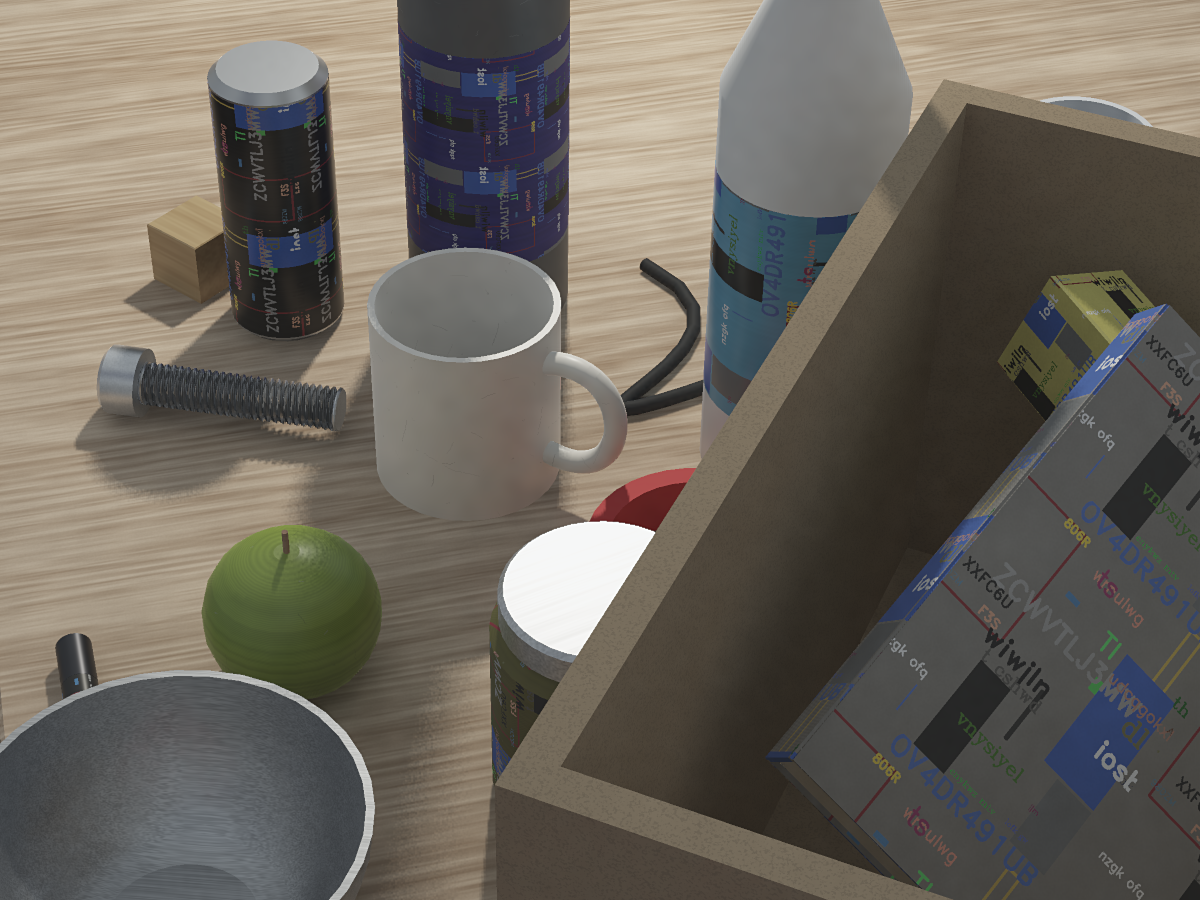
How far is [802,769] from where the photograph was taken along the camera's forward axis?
704 mm

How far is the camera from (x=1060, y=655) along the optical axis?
2.419 ft

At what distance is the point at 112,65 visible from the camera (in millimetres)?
1284

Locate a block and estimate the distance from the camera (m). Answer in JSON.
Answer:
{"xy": [190, 249], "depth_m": 1.098}

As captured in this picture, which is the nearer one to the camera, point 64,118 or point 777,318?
point 777,318

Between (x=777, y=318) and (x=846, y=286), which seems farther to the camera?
(x=777, y=318)

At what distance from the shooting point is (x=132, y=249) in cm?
115.0

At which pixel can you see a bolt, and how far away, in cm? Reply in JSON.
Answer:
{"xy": [211, 392], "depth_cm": 103.1}

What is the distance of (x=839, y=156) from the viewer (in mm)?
896

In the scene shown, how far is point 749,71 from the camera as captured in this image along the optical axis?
2.948 feet

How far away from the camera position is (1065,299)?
82.3 centimetres

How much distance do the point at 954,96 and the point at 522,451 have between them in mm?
247

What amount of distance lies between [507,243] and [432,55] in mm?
100

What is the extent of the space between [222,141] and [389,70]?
0.883ft

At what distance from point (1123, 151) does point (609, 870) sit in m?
0.37

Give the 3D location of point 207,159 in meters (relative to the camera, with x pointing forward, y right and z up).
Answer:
(1.213, -0.203, 0.151)

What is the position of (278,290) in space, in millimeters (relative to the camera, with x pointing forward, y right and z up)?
(1071, -147, 73)

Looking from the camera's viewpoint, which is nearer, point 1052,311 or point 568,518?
point 1052,311

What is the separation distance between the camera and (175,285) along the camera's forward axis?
1121 millimetres
